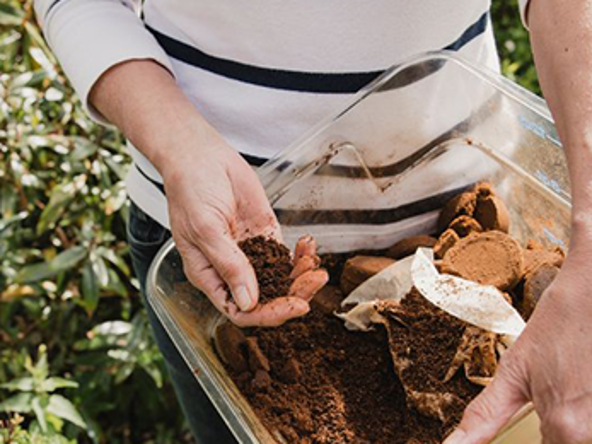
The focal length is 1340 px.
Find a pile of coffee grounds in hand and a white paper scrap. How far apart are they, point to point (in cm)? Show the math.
Pile of coffee grounds in hand: at (268, 267), depth ≈ 112.1 cm
White paper scrap: at (464, 297), depth ≈ 106.4 cm
Offset in the image plane ≈ 15.6 cm
Depth offset = 112.1 - 106.4 = 5.7 cm
Straight-line distance = √(offset in the image plane² + depth offset²) = √(15.6² + 5.7²) = 16.6 cm
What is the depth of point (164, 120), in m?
1.182
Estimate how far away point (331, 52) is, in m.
1.213
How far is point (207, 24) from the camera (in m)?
1.235
